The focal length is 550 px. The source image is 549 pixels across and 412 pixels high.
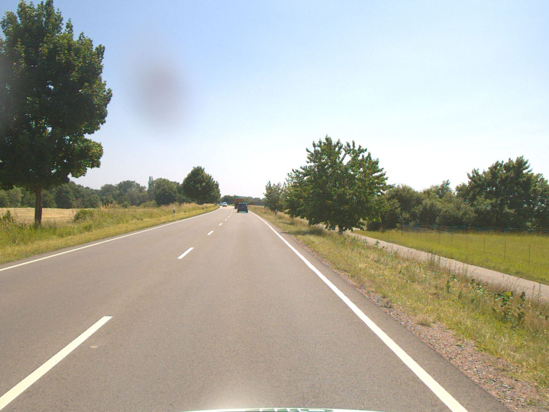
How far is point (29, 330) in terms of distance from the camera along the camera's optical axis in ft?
21.4

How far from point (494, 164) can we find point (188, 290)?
179ft

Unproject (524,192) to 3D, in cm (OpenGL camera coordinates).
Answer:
(2526, 133, -5682)

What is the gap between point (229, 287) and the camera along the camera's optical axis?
10.3m

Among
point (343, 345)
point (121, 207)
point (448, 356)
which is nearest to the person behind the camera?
point (448, 356)

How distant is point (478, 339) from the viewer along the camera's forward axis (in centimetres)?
677

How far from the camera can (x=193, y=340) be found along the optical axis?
6.19 metres

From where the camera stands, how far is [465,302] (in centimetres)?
997

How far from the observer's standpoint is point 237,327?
6.84m

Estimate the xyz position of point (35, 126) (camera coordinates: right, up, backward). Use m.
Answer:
(-11.57, 3.67, -26.54)

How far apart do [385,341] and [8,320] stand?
4.72m

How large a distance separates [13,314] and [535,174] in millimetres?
61035

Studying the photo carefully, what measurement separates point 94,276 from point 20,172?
15.2 metres

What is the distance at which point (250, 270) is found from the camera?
12651 mm

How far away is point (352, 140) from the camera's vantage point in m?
32.7

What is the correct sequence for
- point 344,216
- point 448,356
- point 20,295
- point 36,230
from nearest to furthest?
point 448,356, point 20,295, point 36,230, point 344,216

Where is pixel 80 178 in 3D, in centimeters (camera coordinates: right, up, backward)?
(-975, 134, -2755)

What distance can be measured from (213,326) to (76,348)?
175 centimetres

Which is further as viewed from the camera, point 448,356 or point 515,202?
point 515,202

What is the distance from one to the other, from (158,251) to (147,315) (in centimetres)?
1003

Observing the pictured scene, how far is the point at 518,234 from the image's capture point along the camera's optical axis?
48.9 meters

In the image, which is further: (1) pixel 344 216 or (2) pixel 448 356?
(1) pixel 344 216

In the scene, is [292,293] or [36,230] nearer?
[292,293]
